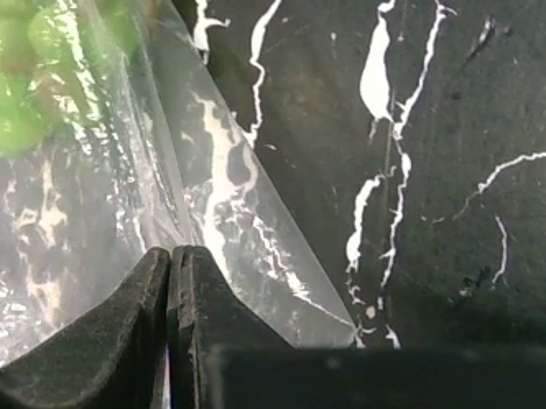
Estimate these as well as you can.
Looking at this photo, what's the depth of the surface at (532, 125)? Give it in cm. 15.5
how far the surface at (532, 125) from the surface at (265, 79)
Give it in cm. 8.0
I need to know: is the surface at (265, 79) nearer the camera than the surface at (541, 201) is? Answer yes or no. No
